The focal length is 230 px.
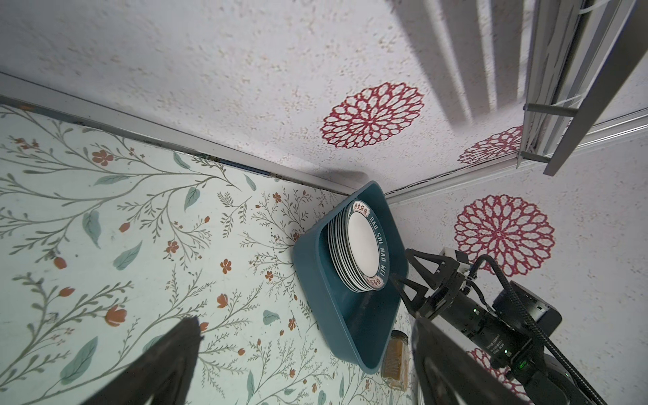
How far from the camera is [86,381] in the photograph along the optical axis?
0.186 meters

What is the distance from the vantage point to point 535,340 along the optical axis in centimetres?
33.9

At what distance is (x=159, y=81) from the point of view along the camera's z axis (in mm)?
252

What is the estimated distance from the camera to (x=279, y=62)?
0.255m

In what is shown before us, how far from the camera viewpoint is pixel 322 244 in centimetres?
45.7

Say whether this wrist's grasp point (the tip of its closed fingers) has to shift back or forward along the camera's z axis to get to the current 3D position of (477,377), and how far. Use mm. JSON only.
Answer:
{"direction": "back", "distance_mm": 33}

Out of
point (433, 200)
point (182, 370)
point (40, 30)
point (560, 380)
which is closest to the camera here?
point (182, 370)

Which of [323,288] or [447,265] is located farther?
[447,265]

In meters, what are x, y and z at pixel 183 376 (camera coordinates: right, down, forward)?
(-0.044, 0.060, 0.082)

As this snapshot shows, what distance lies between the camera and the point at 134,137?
0.881 feet

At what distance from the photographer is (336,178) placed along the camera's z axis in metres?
0.603

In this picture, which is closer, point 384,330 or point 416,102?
point 416,102

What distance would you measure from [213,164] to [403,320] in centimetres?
65.1

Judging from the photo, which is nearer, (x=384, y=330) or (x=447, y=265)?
(x=447, y=265)

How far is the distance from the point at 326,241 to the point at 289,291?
0.134m

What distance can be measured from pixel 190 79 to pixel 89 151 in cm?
12.3

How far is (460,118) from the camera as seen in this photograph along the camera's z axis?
421 millimetres

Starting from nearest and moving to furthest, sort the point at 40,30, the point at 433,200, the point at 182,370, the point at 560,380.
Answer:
the point at 182,370, the point at 40,30, the point at 560,380, the point at 433,200

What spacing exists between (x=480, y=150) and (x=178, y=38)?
672 mm

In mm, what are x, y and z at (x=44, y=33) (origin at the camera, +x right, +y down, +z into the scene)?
(-220, -133, 190)

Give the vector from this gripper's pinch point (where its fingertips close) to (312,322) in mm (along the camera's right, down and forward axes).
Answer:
(14, 146, 298)

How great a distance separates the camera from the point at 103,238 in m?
0.217

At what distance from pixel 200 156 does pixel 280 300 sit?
23.9 centimetres

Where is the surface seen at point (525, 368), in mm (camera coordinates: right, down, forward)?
(324, 228, 330)

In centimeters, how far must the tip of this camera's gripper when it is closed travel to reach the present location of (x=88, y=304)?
21.9

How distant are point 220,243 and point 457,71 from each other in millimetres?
389

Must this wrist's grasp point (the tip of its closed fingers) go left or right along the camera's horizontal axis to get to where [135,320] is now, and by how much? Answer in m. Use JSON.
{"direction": "left", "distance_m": 0.163}
